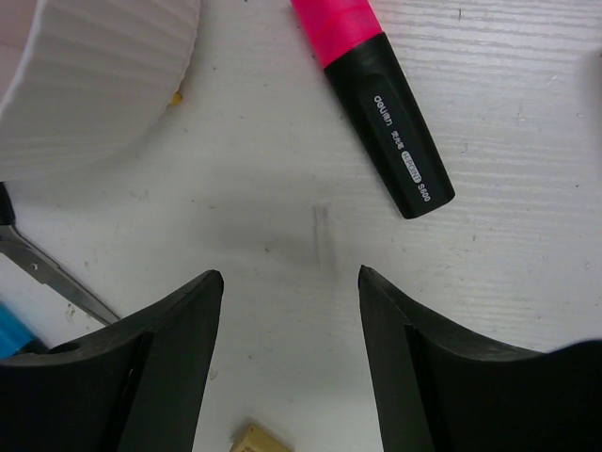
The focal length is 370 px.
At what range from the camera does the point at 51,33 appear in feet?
0.265

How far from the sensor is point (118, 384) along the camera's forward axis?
0.218 feet

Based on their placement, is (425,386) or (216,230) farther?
(216,230)

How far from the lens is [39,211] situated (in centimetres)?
19.9

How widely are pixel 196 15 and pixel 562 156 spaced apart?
15.9 cm

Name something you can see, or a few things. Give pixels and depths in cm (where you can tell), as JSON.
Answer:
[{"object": "pink-and-black highlighter", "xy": [381, 113], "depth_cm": 14.8}, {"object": "tub", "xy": [103, 75], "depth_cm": 10.4}, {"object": "eraser", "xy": [259, 441]}]

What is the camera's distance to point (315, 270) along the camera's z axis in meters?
0.184

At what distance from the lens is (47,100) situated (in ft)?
0.300

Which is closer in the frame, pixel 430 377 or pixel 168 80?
pixel 430 377

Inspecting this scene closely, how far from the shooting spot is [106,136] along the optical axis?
0.429ft

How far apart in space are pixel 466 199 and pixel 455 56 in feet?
0.197

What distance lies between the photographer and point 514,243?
0.167 meters

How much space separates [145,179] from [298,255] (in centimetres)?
8.6

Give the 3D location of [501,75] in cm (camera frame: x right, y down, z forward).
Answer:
(8.1, -6.2, 15.0)

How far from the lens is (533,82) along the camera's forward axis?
14.9cm

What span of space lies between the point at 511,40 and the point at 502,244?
3.36 inches

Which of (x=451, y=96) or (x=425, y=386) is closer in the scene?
(x=425, y=386)

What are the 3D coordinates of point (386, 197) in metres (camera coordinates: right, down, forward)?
(0.038, -0.014, 0.170)
